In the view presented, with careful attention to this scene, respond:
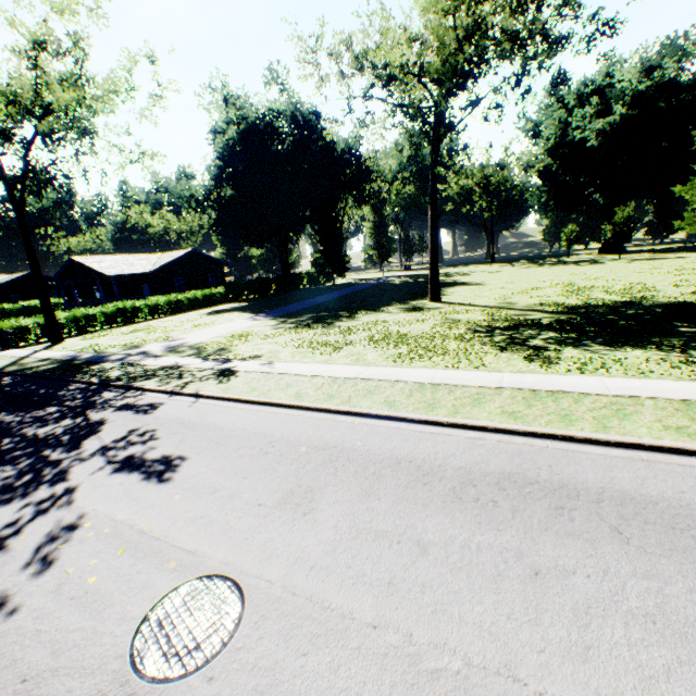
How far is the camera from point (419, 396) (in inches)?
343

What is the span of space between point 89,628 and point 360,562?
3.05m

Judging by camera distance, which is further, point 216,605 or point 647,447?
point 647,447

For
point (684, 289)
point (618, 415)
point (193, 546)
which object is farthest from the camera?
point (684, 289)

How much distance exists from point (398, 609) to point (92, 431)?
891 centimetres

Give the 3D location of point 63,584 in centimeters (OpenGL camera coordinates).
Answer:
(-360, -300, -441)

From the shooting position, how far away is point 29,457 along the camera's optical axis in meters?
7.91

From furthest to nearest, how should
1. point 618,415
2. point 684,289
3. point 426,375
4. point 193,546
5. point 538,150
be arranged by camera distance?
point 538,150
point 684,289
point 426,375
point 618,415
point 193,546

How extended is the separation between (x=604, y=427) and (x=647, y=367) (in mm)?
4439

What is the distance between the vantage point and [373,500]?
5.32m

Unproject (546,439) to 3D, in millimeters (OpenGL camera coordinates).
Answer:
(3694, -1710, -6477)

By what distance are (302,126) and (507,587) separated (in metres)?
45.8

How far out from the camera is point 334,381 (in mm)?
10469

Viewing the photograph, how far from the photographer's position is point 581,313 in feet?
53.5

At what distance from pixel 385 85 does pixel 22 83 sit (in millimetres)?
21524

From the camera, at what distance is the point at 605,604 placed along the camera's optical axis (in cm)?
350

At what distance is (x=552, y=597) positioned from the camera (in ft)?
11.9

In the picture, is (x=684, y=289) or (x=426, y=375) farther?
(x=684, y=289)

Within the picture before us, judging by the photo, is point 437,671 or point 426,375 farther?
point 426,375

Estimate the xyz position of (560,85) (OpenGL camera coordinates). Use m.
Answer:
(11.67, 14.41, -19.09)

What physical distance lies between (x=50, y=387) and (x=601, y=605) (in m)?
17.3

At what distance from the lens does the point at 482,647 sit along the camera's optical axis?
127 inches

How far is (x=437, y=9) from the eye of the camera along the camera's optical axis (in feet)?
48.6
